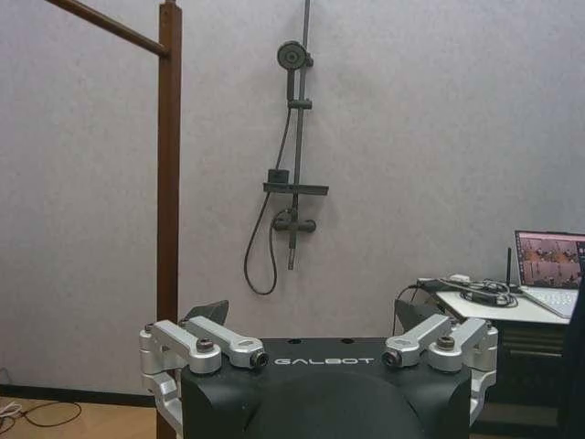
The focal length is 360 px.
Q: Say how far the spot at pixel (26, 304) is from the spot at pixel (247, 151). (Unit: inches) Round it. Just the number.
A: 51
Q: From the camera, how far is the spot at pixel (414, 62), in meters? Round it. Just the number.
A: 1.54
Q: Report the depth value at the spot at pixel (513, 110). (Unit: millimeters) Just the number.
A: 1547
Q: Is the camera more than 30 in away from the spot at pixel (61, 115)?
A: yes
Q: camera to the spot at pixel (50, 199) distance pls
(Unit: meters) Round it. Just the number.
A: 1.67
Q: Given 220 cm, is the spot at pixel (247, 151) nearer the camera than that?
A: yes
